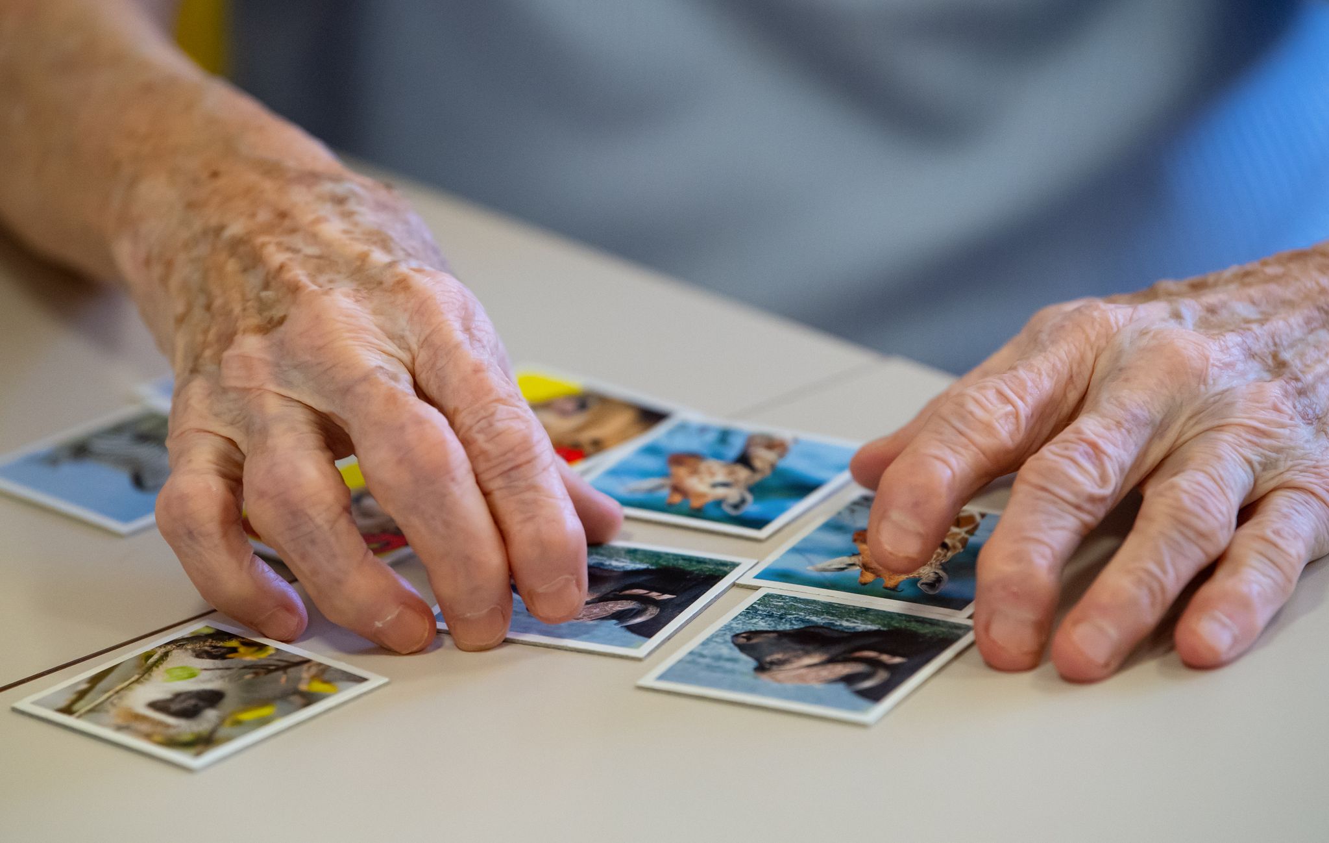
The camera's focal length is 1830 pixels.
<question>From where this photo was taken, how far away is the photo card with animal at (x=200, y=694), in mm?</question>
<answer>389 mm.</answer>
